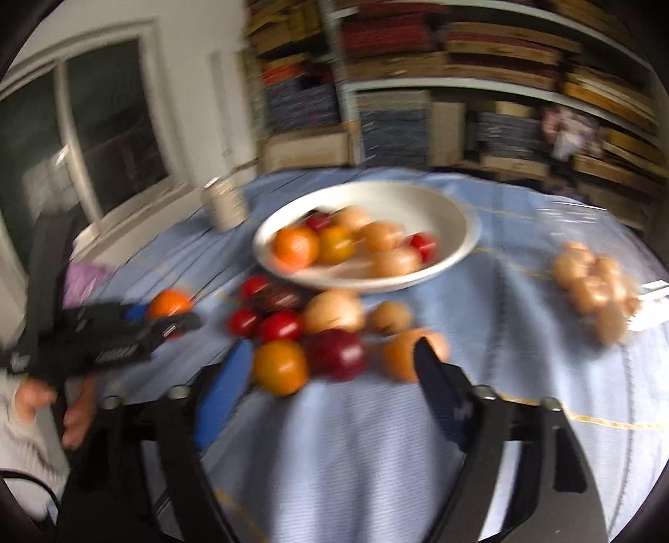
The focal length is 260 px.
How far is pixel (263, 298) from me, looking through this camera in centimeters? Format: JSON Answer: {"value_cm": 21.1}
Pixel (380, 81) vs pixel (184, 412): is the first one farther from the camera? Format: JSON Answer: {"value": true}
How much more depth does pixel (252, 160) have than pixel (386, 376) in centimeters? Format: JSON Answer: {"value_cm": 137.6}
Pixel (184, 412) to pixel (252, 160), how far in centimeters? Format: JSON Answer: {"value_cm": 175.6}
Tell me which of pixel (440, 226) and pixel (311, 495) is more distant from the lens. Format: JSON Answer: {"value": "pixel (440, 226)"}
How far would I have to move to get from pixel (386, 376) to pixel (380, 81) in a straight line in centimeters? Format: JSON Answer: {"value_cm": 136.6}
What is the true 3D distance from pixel (263, 298) to pixel (440, 226) in centimeters? Format: JSON Answer: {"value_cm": 23.1}
